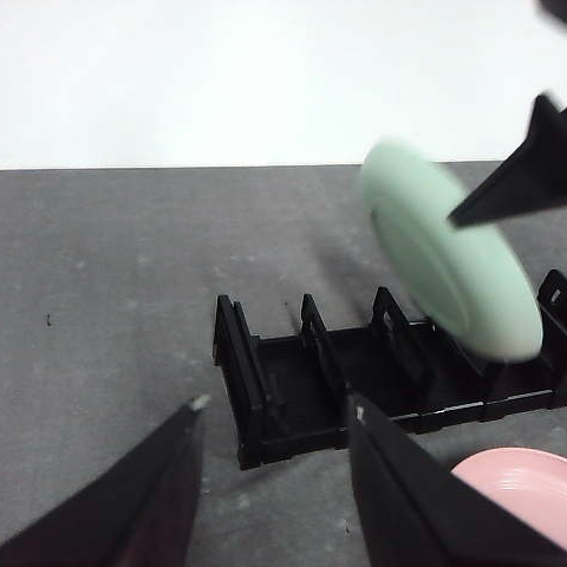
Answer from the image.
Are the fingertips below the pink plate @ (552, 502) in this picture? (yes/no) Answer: no
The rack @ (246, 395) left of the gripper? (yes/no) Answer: yes
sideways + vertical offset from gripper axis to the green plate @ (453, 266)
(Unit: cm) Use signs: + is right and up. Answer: (+10.4, -3.1)
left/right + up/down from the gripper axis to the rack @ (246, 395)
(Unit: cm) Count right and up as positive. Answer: (-2.3, -14.1)
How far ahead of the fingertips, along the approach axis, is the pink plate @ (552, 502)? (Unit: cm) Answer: 23.7
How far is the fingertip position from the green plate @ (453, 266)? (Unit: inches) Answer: 8.9
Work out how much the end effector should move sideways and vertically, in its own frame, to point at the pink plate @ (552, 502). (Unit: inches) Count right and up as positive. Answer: (+8.6, -9.6)
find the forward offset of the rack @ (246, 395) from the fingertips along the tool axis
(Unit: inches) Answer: 9.1
